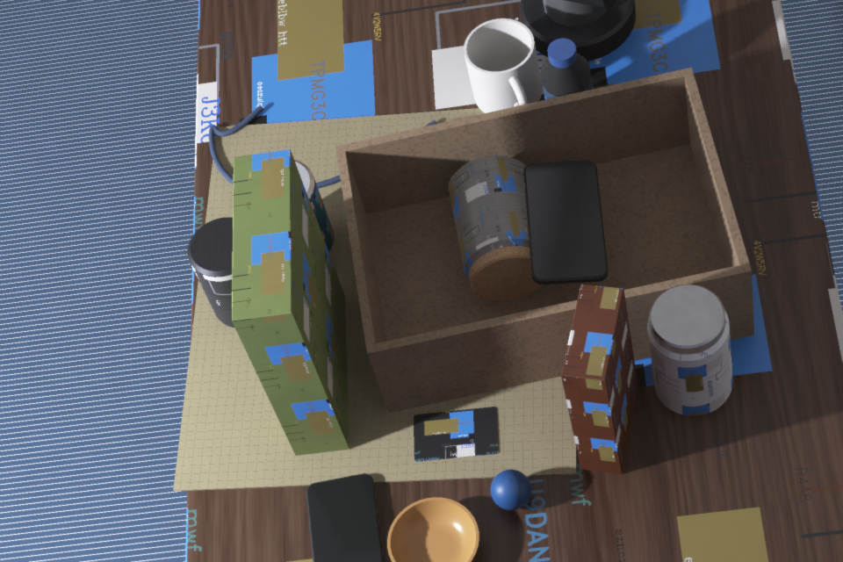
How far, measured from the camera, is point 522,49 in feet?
7.06

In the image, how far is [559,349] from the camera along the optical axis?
6.279 feet

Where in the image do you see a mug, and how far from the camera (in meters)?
(502, 65), 2.185 meters

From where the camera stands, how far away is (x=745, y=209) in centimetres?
203.2

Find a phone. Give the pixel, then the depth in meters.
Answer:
(565, 222), 1.961 meters

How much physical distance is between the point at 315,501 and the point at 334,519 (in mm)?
28

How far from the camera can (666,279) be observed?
1.99 metres

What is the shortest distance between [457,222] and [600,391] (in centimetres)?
32.3

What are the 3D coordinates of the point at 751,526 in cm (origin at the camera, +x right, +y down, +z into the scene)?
(31.5, 23.5, 183.5)

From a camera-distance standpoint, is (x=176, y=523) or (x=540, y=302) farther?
(x=176, y=523)

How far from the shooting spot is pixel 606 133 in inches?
80.61

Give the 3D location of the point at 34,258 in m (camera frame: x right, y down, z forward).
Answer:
(-0.613, -0.035, 3.039)

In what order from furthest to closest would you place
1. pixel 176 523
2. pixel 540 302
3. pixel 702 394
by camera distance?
pixel 176 523 > pixel 540 302 > pixel 702 394

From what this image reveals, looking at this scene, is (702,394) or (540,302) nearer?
(702,394)

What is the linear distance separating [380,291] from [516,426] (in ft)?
0.74

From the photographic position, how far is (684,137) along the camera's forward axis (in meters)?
2.07

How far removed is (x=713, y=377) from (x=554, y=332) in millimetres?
161

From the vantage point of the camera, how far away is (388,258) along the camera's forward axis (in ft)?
6.78

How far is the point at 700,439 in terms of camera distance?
6.213 feet
